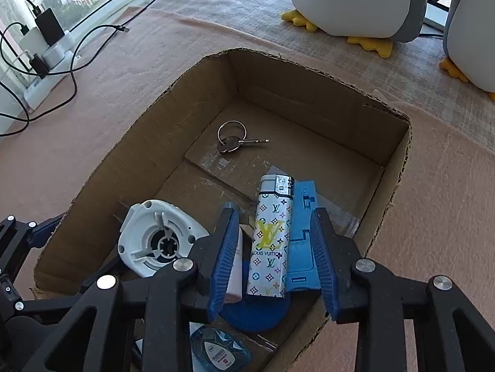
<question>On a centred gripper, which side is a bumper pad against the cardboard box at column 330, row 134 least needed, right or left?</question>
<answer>left</answer>
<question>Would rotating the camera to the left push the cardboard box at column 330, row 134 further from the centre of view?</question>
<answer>yes</answer>
